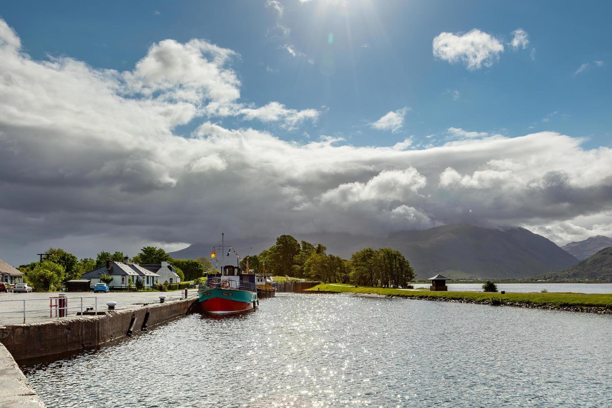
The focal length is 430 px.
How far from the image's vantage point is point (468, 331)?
49.7 m

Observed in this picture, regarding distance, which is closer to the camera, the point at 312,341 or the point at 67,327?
the point at 67,327

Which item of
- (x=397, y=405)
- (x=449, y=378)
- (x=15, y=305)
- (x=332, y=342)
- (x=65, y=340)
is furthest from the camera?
(x=15, y=305)

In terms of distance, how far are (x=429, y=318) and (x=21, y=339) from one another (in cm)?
5190

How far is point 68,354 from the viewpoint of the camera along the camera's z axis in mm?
32781

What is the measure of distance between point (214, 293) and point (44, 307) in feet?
95.0

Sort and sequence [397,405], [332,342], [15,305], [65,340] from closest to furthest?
[397,405], [65,340], [332,342], [15,305]

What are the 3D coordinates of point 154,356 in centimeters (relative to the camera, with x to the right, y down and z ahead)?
(-1205, 1212, 3428)

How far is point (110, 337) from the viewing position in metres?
40.2

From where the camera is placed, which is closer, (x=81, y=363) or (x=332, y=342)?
(x=81, y=363)

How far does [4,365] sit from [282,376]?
50.3 ft

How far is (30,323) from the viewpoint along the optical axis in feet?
104

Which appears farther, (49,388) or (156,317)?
(156,317)

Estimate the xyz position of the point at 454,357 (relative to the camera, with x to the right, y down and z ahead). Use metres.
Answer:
(11.96, 12.33, 34.69)

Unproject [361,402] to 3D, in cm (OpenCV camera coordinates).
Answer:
(290, 1043, 2264)

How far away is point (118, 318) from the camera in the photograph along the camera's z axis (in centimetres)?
4244

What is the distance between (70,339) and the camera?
33.8 m

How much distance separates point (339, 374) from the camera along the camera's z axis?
28.9 meters

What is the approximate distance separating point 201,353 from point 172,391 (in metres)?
12.3

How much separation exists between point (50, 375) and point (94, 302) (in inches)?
1620

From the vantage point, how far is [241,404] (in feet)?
72.3

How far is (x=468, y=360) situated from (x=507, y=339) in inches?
507

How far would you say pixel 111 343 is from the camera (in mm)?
39156
